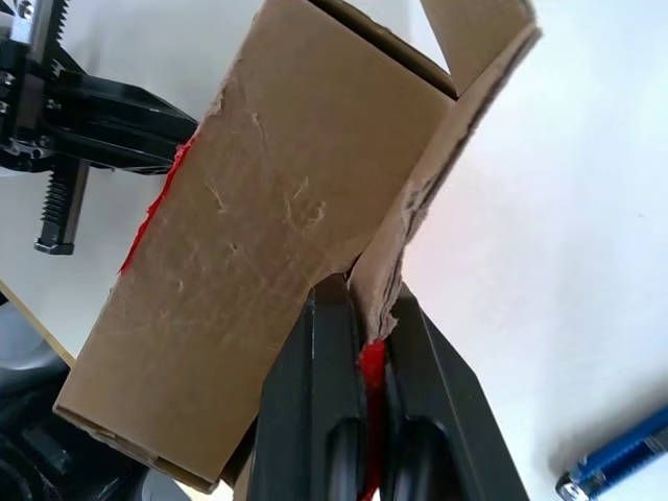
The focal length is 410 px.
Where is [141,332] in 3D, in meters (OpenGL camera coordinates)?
(-0.047, -0.021, -0.105)

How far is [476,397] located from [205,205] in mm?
73

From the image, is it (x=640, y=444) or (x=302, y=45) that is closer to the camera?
(x=302, y=45)

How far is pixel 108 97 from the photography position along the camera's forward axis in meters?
0.15

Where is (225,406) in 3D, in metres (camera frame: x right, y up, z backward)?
(-0.026, -0.041, -0.107)

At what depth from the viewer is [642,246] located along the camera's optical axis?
0.16 meters

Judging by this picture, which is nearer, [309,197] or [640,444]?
[309,197]

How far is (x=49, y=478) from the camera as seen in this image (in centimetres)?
32.5

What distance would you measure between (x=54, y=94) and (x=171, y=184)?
0.289 feet

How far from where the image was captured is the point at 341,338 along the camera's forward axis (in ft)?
0.21

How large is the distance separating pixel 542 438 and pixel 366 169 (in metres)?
0.15

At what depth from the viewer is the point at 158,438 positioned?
108 mm

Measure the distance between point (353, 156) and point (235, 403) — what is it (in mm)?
70

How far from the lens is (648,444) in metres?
0.16

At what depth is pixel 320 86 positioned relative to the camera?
9.5 cm

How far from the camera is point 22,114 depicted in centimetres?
14.1

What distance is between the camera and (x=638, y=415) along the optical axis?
0.536 feet

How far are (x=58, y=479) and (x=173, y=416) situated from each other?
1.034 ft

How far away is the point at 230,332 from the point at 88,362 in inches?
1.55

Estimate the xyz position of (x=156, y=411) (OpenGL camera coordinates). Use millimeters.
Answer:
(-44, -42, -107)
